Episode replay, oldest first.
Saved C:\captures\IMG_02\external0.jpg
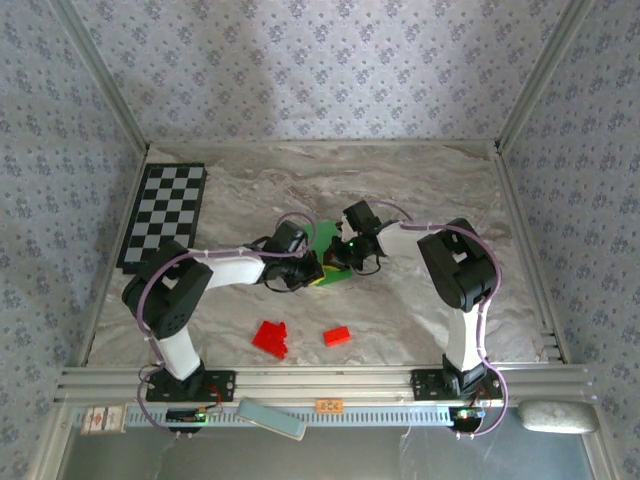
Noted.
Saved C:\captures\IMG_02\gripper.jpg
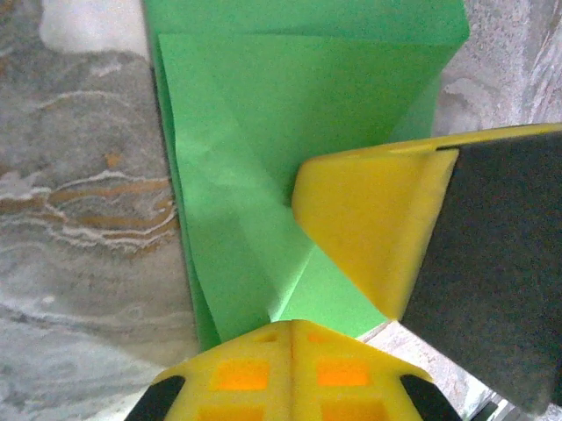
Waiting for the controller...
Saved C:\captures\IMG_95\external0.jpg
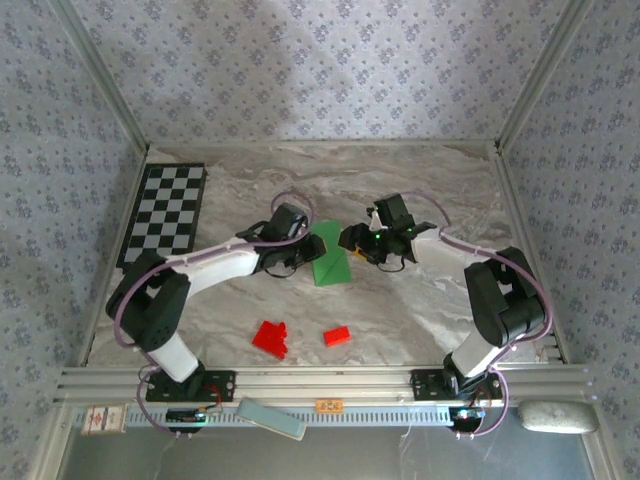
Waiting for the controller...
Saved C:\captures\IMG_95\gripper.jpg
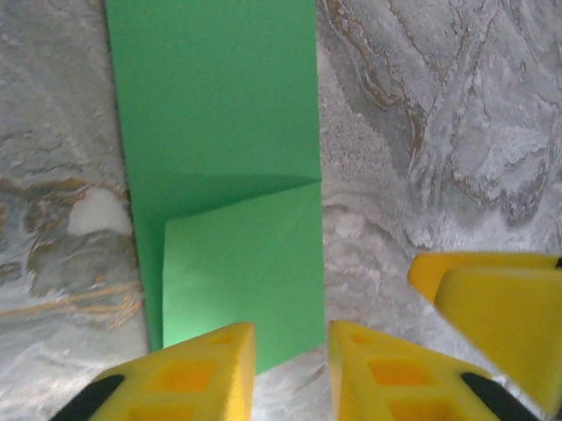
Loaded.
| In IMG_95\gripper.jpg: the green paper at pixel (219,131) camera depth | 15 cm. |
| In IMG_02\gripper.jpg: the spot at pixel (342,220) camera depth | 8 cm. |
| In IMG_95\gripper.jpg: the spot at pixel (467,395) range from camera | 6 cm. |
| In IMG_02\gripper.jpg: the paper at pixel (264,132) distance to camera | 8 cm. |
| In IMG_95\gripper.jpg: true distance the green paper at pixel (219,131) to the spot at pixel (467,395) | 13 cm. |
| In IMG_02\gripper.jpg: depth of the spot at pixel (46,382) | 7 cm. |
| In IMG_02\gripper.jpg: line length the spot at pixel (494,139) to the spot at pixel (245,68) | 5 cm. |
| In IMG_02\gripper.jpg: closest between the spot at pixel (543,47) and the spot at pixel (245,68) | The spot at pixel (245,68). |
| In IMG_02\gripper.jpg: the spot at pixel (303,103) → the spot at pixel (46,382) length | 8 cm. |
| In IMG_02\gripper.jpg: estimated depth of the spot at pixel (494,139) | 6 cm. |
